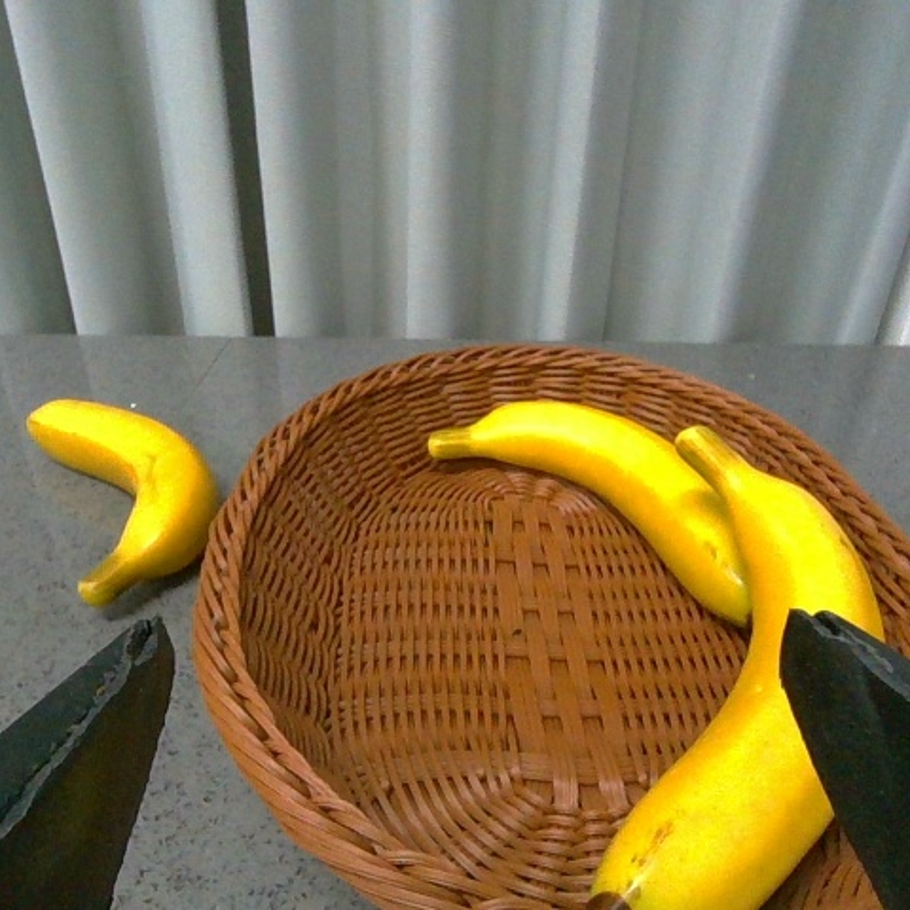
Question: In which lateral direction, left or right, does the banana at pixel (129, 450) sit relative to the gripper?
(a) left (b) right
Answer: a

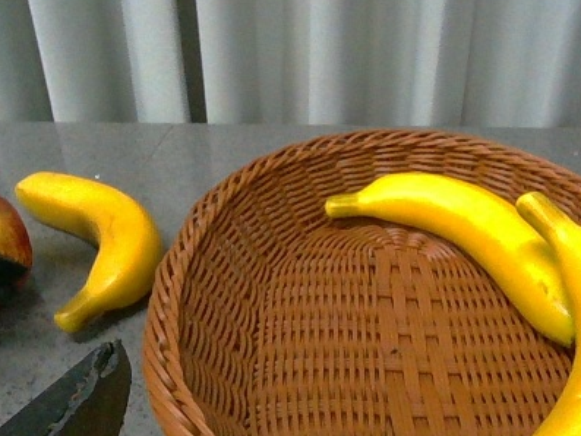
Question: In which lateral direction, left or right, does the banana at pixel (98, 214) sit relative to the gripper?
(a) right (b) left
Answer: b

